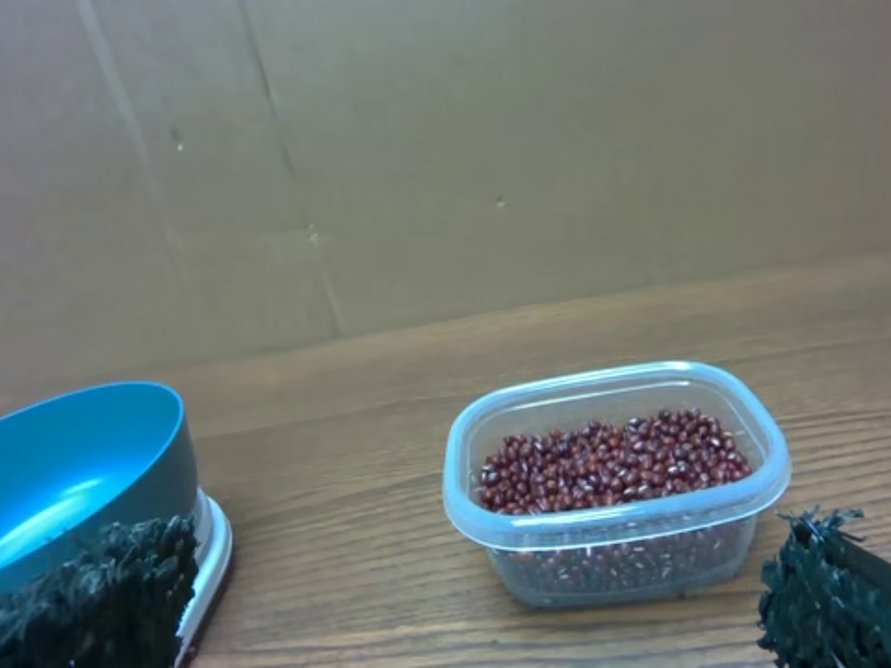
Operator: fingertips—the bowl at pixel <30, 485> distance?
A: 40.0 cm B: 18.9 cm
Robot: A: 40.0 cm
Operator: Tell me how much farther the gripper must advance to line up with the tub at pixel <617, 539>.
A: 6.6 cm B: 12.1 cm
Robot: B: 12.1 cm
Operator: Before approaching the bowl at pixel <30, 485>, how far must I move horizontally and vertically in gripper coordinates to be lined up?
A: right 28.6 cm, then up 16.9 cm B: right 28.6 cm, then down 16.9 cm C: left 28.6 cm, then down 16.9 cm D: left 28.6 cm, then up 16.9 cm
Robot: C: left 28.6 cm, then down 16.9 cm
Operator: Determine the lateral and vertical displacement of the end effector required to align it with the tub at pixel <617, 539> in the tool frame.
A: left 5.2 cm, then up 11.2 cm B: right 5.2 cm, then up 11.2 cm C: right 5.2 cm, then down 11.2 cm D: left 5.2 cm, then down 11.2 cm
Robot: C: right 5.2 cm, then down 11.2 cm
